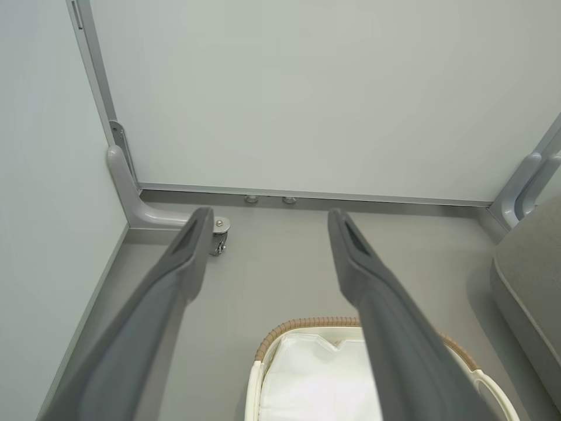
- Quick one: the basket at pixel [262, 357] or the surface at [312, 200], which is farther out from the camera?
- the surface at [312, 200]
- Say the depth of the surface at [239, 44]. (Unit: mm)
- 479 mm
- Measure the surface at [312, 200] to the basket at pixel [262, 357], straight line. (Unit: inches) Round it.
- 21 in
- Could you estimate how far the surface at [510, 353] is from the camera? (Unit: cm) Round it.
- 56 cm
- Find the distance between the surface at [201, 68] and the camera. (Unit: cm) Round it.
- 50 cm
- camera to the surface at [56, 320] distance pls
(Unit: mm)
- 355 mm
